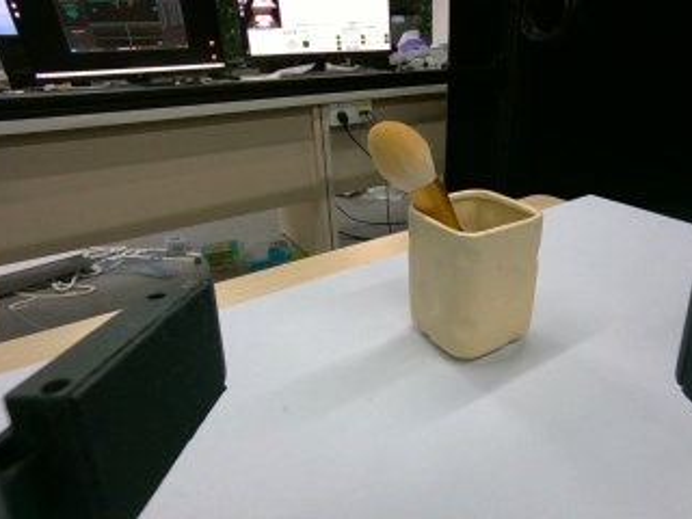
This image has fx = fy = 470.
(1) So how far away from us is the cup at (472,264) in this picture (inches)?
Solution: about 12.5 inches
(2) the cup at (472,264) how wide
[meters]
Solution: about 0.096 meters
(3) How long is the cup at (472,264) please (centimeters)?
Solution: about 13.7 centimeters
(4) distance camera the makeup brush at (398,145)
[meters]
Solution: about 0.325 meters
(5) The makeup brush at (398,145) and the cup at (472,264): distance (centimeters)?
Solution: about 9.6 centimeters
